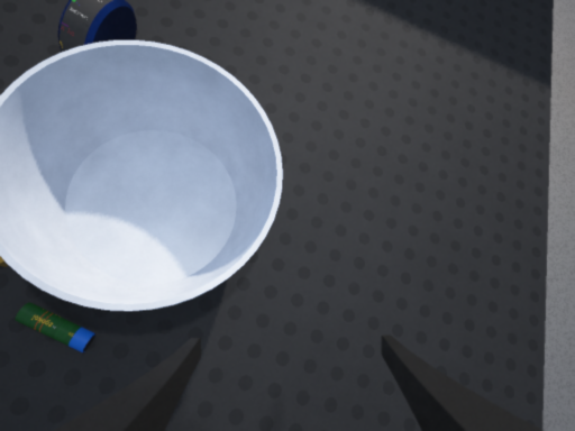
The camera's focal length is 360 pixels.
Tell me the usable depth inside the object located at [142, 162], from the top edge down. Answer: 10.9 cm
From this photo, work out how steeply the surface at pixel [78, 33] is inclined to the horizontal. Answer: 43 deg
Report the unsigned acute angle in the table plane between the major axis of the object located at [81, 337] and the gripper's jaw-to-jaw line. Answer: 27 deg
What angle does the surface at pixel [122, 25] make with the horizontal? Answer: 90 deg
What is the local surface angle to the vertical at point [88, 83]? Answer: 7 deg
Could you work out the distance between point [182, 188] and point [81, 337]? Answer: 17.2 cm
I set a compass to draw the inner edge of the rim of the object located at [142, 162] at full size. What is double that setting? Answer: 21.7 cm
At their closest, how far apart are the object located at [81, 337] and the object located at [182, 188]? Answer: 4.1 cm
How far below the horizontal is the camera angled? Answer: 69 deg
